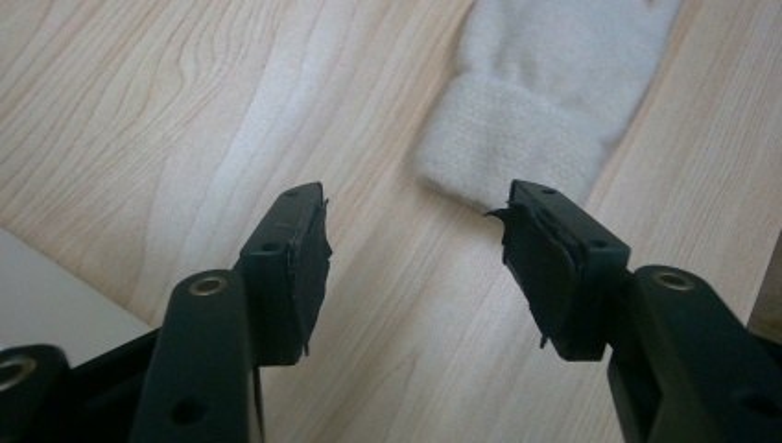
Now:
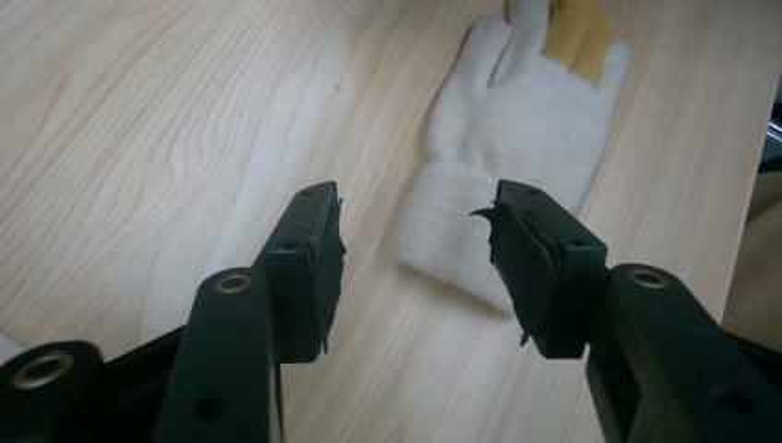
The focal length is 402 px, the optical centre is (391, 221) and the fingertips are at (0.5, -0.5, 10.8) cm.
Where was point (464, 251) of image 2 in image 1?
[494, 168]
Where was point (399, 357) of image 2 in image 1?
[416, 280]
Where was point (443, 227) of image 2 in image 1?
[472, 143]
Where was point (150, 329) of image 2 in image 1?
[156, 235]
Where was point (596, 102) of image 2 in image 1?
[650, 21]
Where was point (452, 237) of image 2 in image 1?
[482, 153]
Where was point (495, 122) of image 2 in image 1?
[536, 31]
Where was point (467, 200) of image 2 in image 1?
[500, 114]
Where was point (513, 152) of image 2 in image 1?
[555, 64]
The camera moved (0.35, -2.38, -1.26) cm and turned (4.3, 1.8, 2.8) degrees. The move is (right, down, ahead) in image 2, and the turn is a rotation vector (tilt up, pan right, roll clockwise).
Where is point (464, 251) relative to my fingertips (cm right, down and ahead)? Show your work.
Match in image 1: (494, 168)
Lens distortion: small
With the camera's turn undone = (494, 168) rotated by (-4.3, -1.8, -2.8) degrees = (478, 194)
Parallax in y = 194 - 251 = -57 px
Pixels from centre = 194 - 221 = -27 px
Depth = (focal length × move down - pixels from centre × move ahead) / parallax = (402 × (-2.38) - (-27) × (-1.26)) / (-57) = (-956.76 - 34.02) / (-57) = -990.78 / (-57) = 17.4 cm
Right of the camera = (x - centre x) × depth / focal length = (464 - 391) × 17.4 / 402 = 3.2 cm
Down from the camera = (y - centre y) × depth / focal length = (251 - 221) × 17.4 / 402 = 1.3 cm
From the fingertips = (right, down, depth) - fingertips = (3.2, 1.3, 17.4) - (0.5, -0.5, 10.8) = (2.7, 1.8, 6.6) cm
Between the fingers? no
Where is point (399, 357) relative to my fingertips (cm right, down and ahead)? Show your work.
Match in image 1: (416, 280)
Lens distortion: small
With the camera's turn undone = (416, 280) rotated by (-4.3, -1.8, -2.8) degrees = (407, 310)
Parallax in y = 310 - 357 = -47 px
Pixels from centre = 310 - 221 = 89 px
Depth = (focal length × move down - pixels from centre × move ahead) / parallax = (402 × (-2.38) - 89 × (-1.26)) / (-47) = (-956.76 - (-112.14)) / (-47) = -844.62 / (-47) = 18.0 cm
Right of the camera = (x - centre x) × depth / focal length = (399 - 391) × 18.0 / 402 = 0.4 cm
Down from the camera = (y - centre y) × depth / focal length = (357 - 221) × 18.0 / 402 = 6.1 cm
From the fingertips = (right, down, depth) - fingertips = (0.4, 6.1, 18.0) - (0.5, -0.5, 10.8) = (-0.1, 6.6, 7.2) cm
Between the fingers? no
